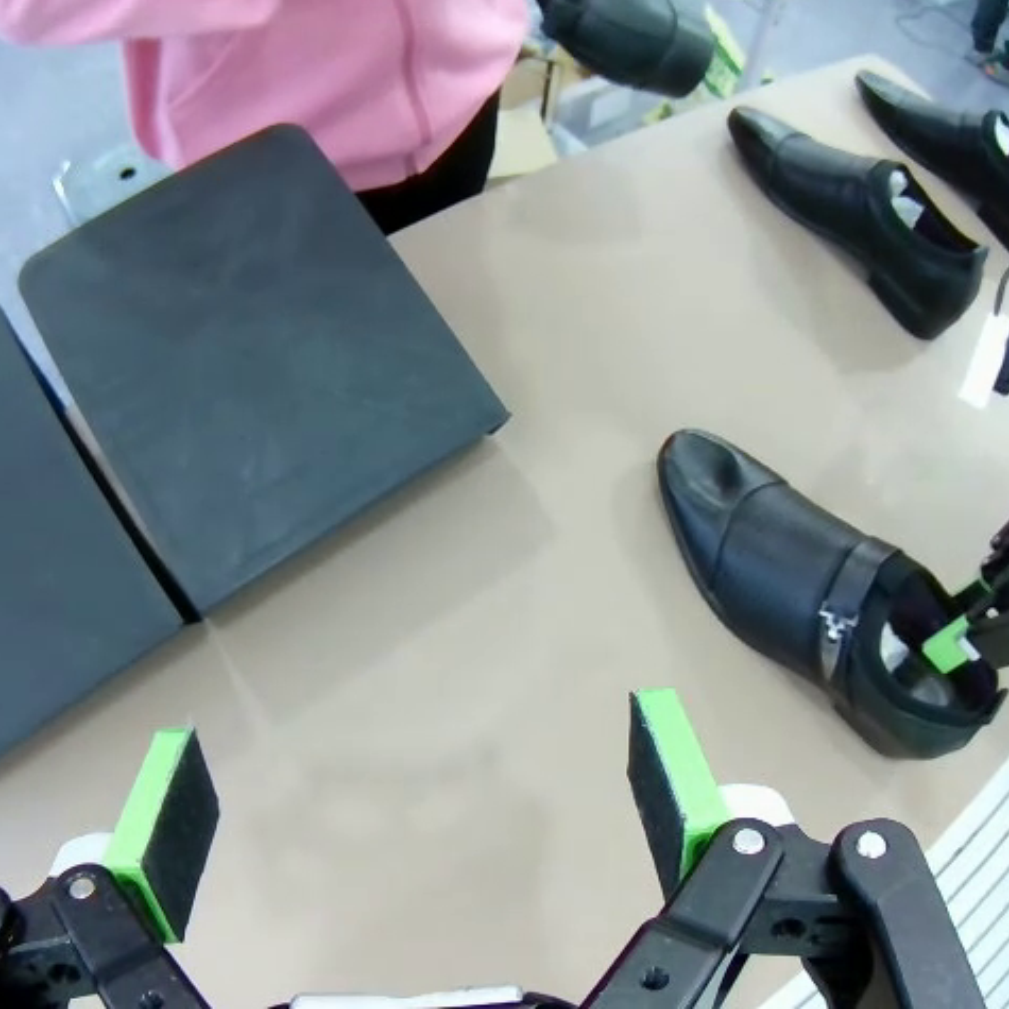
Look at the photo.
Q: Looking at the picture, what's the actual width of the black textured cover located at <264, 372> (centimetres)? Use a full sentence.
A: The breadth of the black textured cover located at <264, 372> is about 21.1 cm.
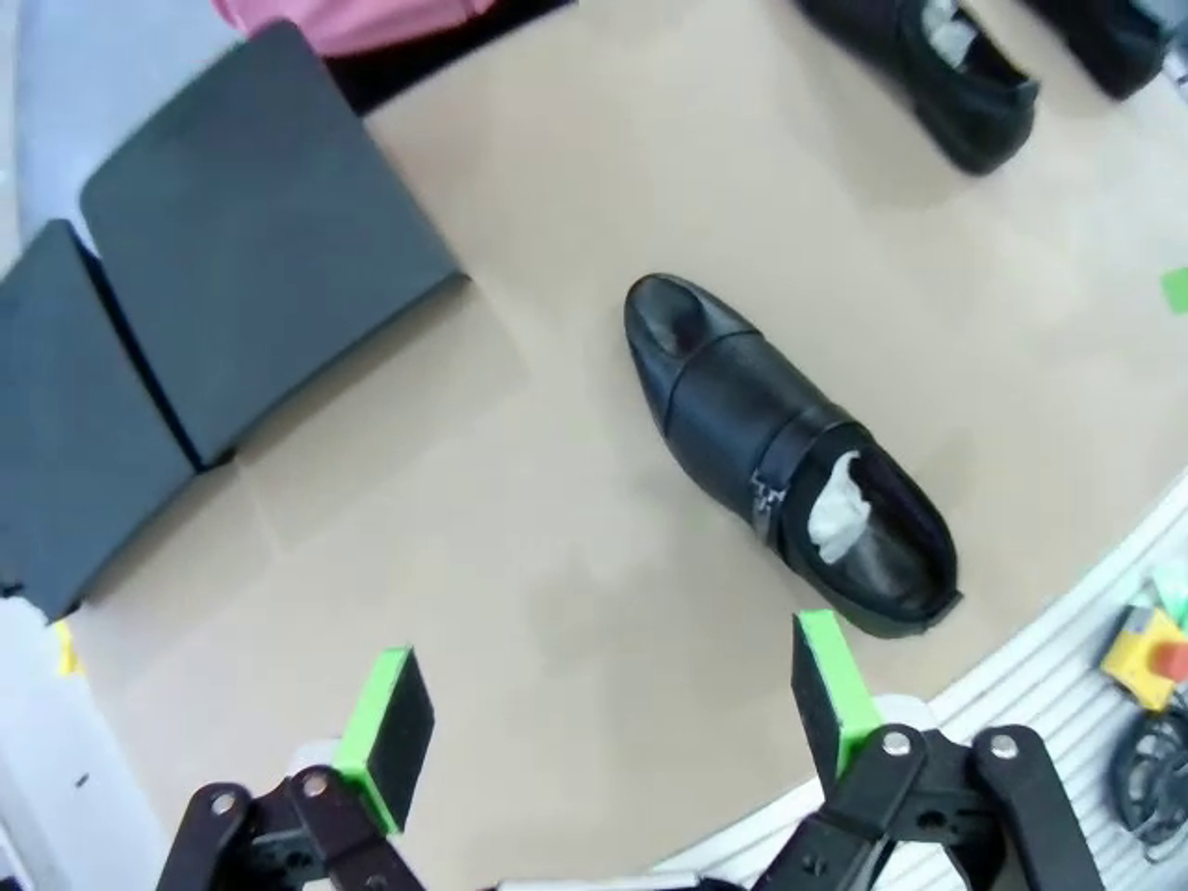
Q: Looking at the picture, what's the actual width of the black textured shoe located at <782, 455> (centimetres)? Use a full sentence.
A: The breadth of the black textured shoe located at <782, 455> is about 8.3 cm.
